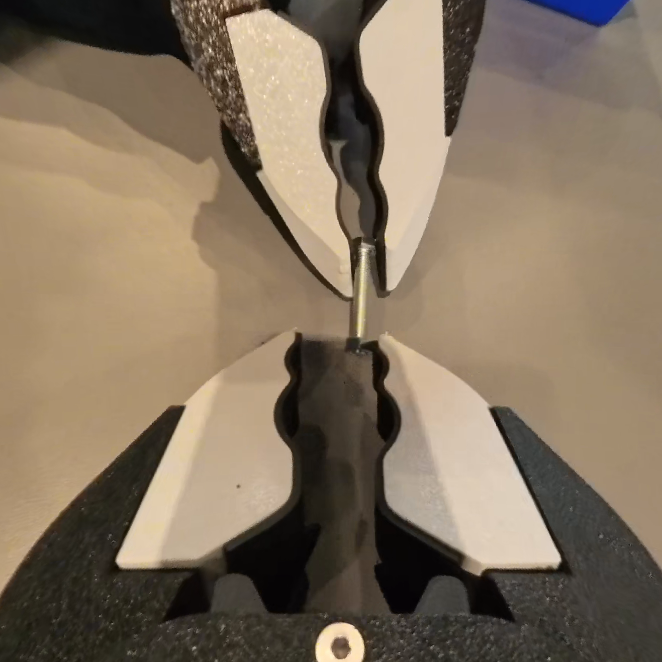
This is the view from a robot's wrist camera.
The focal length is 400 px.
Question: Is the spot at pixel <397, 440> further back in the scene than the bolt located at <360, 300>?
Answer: no

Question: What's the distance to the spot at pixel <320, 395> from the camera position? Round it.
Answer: roughly 15 cm

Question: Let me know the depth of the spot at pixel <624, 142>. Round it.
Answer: roughly 27 cm

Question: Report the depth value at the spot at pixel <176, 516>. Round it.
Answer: roughly 7 cm

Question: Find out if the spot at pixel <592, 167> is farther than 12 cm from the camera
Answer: yes

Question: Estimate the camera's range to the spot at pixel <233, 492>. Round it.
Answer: roughly 7 cm

